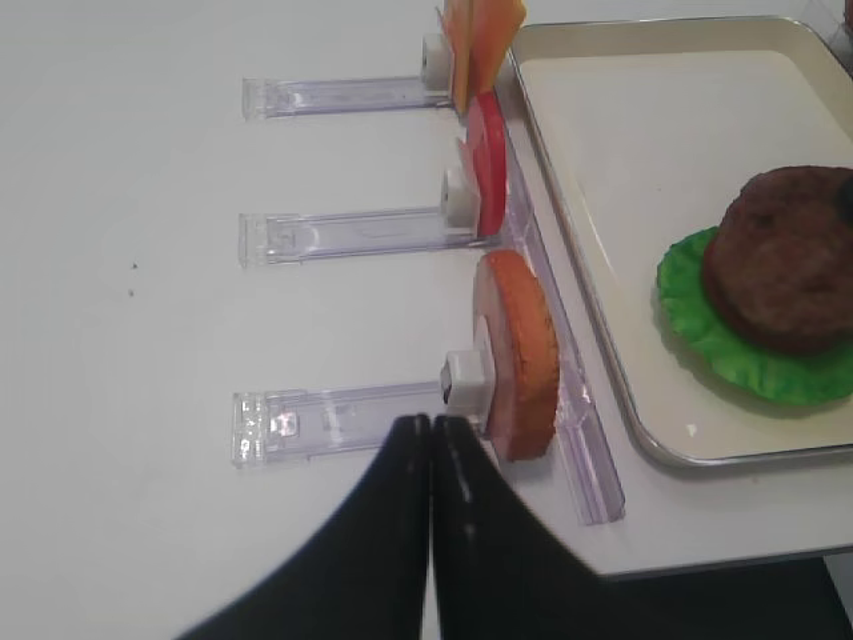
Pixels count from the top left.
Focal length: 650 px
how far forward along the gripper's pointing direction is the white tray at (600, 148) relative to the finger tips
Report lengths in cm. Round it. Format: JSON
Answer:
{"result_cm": 34}
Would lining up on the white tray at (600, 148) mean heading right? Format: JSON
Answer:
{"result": true}
